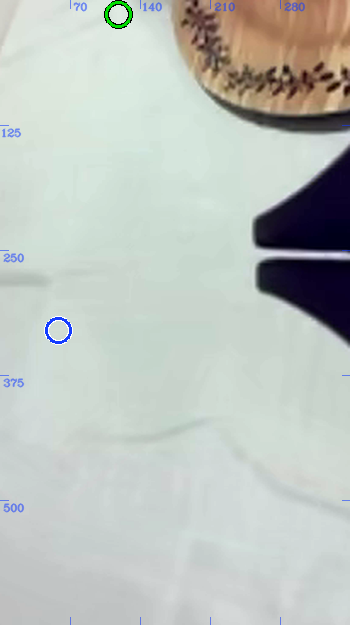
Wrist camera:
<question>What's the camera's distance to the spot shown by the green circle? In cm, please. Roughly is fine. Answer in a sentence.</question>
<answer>The distance between the camera and the spot shown by the green circle comes out to 51 cm.</answer>
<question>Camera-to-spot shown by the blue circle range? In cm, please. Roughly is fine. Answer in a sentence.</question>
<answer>The depth of the spot shown by the blue circle is 47 cm.</answer>
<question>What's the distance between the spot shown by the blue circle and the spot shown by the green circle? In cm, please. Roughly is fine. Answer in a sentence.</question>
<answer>The actual distance between the spot shown by the blue circle and the spot shown by the green circle is close to 27 cm.</answer>
